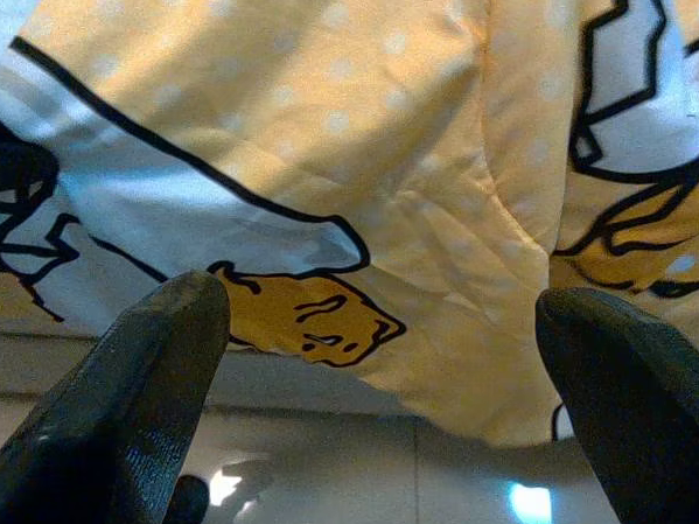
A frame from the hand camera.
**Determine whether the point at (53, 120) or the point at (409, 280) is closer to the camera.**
The point at (53, 120)

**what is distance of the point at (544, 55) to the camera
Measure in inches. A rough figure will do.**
8 inches

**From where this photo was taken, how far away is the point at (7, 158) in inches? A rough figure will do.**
9 inches

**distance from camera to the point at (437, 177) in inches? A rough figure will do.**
9 inches

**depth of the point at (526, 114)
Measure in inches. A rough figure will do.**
8 inches

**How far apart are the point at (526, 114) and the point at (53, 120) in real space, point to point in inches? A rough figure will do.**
8 inches

